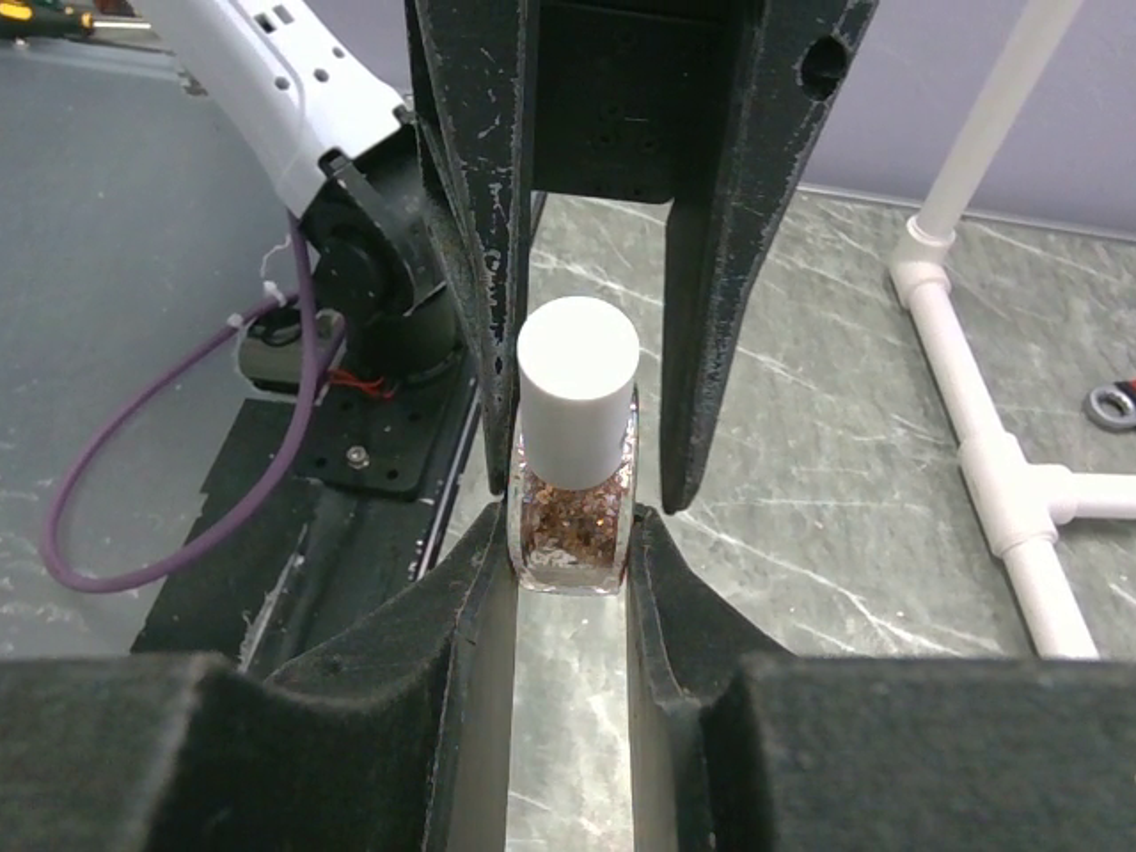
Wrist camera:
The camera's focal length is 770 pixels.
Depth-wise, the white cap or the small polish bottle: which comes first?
The white cap.

